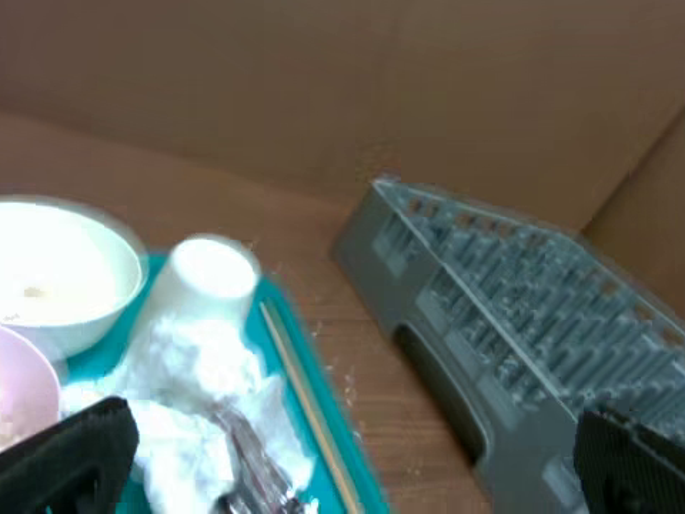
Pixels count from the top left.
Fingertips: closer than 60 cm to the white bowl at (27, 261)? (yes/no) Yes
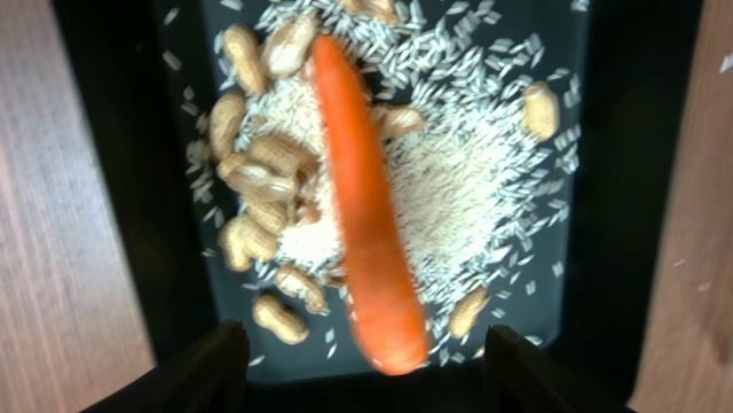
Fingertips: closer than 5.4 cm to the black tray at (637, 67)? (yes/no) No
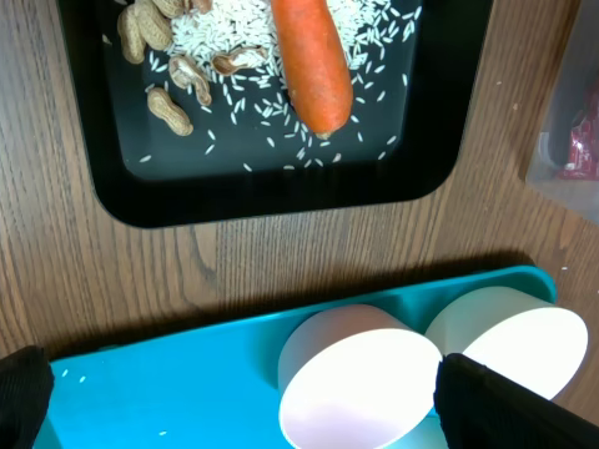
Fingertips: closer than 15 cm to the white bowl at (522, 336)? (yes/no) No
